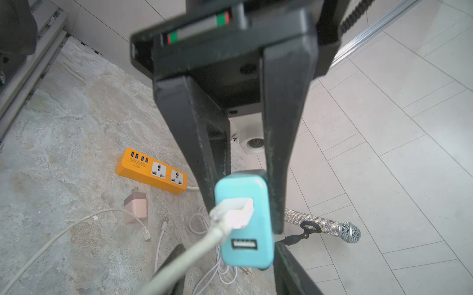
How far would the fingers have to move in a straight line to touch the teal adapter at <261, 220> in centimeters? 3.6 cm
